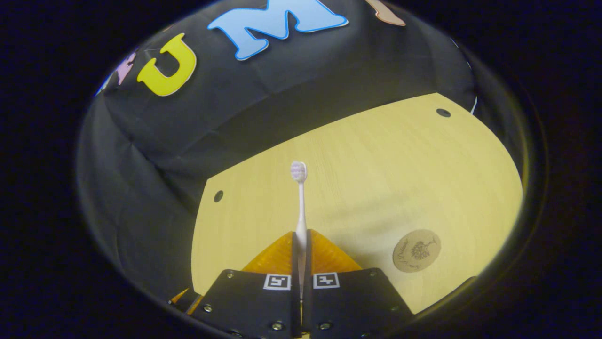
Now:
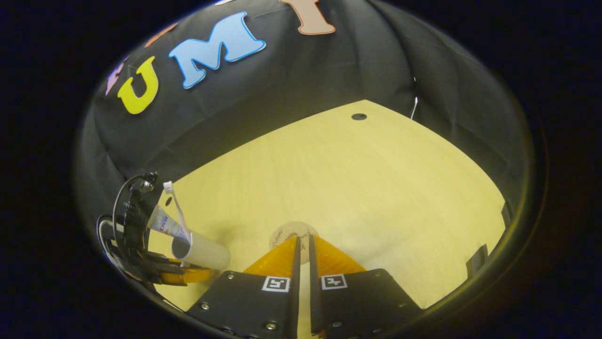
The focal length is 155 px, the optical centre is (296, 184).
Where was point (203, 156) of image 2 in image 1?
[263, 140]
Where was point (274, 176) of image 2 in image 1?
[383, 175]
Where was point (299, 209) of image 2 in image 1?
[421, 217]
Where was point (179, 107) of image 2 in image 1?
[231, 82]
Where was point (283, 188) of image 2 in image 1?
[399, 191]
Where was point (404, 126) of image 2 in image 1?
[477, 133]
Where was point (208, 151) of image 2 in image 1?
[271, 134]
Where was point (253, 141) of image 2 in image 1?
[329, 126]
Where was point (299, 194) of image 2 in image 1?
[418, 200]
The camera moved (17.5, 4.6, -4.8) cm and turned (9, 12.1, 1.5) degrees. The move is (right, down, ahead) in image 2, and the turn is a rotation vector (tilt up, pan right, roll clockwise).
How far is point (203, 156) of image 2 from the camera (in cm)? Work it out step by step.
Same point in image 1: (263, 140)
Lens distortion: too large to triangulate
Estimated depth: about 61.0 cm
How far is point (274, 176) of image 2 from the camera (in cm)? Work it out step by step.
Same point in image 1: (383, 175)
Lens distortion: too large to triangulate
Estimated depth: about 37.8 cm
